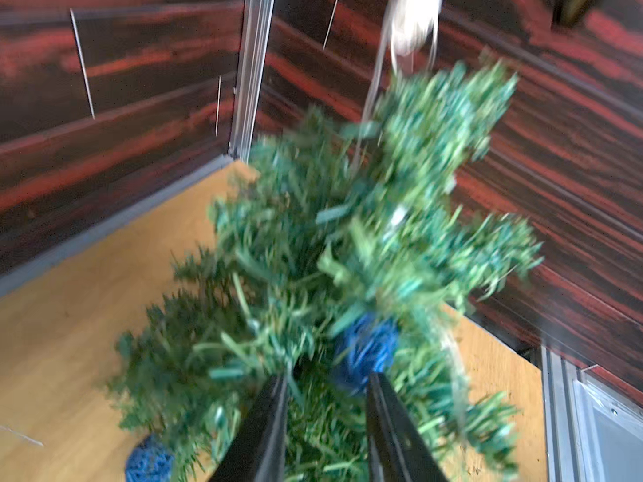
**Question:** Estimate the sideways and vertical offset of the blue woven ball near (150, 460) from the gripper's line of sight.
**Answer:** left by 10.9cm, down by 12.4cm

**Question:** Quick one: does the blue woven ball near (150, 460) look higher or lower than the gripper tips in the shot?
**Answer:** lower

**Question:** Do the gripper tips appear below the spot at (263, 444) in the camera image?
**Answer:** no

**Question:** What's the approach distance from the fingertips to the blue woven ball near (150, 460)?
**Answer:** 4.1cm

